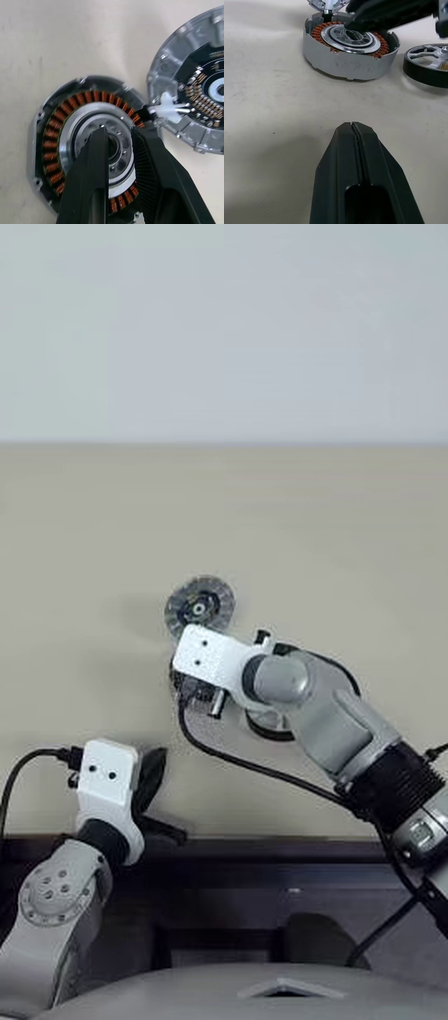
**Question:** Let me know whether the point at (14, 60) is farther from the camera than 8 centimetres. Yes or no?
**Answer:** yes

**Question:** The ribbed lid near (212, 88) or the point at (127, 60), which one's closer?
**Answer:** the ribbed lid near (212, 88)

**Question:** What's the z-distance of the point at (122, 188) from the camera in cm?
**Answer:** 11.7 centimetres

**Question:** Is the point at (173, 100) set back farther from the camera than the point at (39, 211)? Yes or no?
**Answer:** yes

**Question:** How far from the camera would you say the point at (190, 126) is in cm?
**Answer:** 13.6 centimetres

